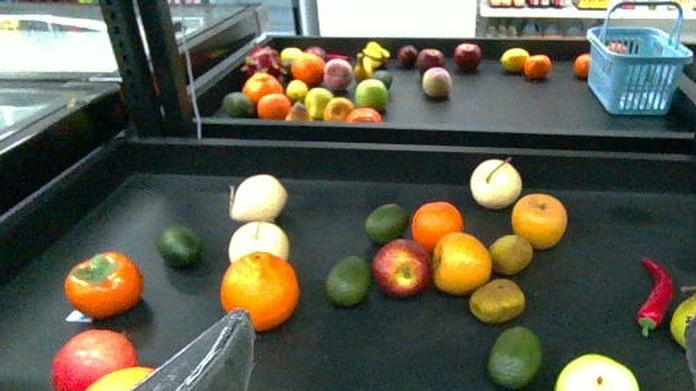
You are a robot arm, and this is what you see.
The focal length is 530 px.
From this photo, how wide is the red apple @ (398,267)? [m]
0.078 meters
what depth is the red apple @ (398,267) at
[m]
0.712 meters
